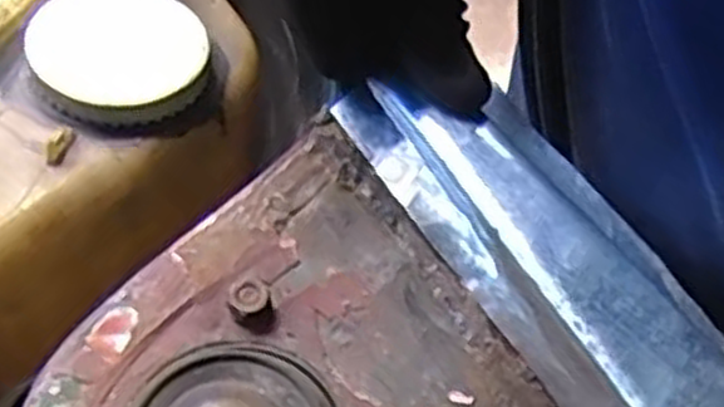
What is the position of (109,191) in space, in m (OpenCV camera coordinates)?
(-0.098, -0.004, 0.378)

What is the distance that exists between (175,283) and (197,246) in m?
0.02

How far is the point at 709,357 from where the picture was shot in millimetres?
301

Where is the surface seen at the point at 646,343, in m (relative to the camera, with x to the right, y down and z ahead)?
(0.095, 0.047, 0.307)

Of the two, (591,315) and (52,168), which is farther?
(52,168)

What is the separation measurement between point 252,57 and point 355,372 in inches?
6.49

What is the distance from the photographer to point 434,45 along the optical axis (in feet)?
1.22

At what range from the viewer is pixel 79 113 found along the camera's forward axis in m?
0.38

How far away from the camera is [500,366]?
13.36 inches

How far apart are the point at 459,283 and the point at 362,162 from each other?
0.06 meters

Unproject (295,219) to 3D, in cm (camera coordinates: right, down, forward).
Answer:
(-2.5, 0.6, 36.5)

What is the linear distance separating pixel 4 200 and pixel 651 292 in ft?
0.78

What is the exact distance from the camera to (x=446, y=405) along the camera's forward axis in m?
0.33

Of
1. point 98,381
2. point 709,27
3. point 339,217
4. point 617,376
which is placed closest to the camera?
point 709,27

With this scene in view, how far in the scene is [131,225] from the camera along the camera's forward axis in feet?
1.31

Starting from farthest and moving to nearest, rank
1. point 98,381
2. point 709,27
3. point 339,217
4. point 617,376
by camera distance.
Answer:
1. point 339,217
2. point 98,381
3. point 617,376
4. point 709,27

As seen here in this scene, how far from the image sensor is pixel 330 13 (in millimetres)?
349

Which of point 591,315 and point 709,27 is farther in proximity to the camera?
point 591,315

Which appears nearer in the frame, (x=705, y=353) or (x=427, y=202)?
(x=705, y=353)

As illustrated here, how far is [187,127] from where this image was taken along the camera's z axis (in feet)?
1.30

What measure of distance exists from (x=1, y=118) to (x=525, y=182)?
20.7 centimetres

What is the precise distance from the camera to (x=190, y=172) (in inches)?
16.26
